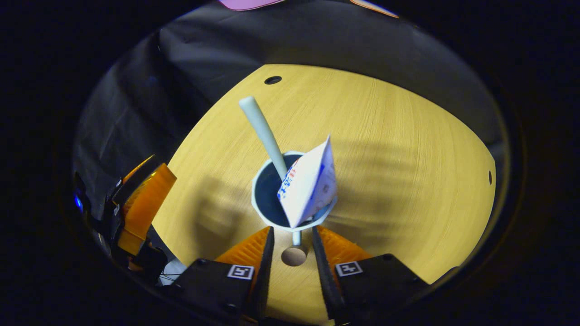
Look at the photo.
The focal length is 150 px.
Operator: Out of point (238, 237) and point (401, 219), which one is the farther away?
Robot: Point (238, 237) is further.
Operator: Quick one: depth of point (203, 232), in centimetres? Roughly is fine.
Robot: It's about 27 cm away.
Operator: Estimate the camera's range to the wooden desktop seen at (408, 149). Report lengths in centimetres. Roughly is fine.
Robot: It's roughly 23 cm from the lens.
Operator: farther from camera: point (306, 117) than point (368, 217)? Answer yes or no.
Robot: yes
Operator: How far is it from point (331, 122) over to the wooden desktop seen at (408, 149), in centimetres? Roughly is fine.
Robot: Just about 18 cm.
Operator: How far away from the viewer does point (408, 127) sit, in centimetres? Roughly is fine.
Robot: Around 24 cm.
Operator: Less than 49 cm between the lens and point (331, 122)? Answer yes or no.
Robot: yes
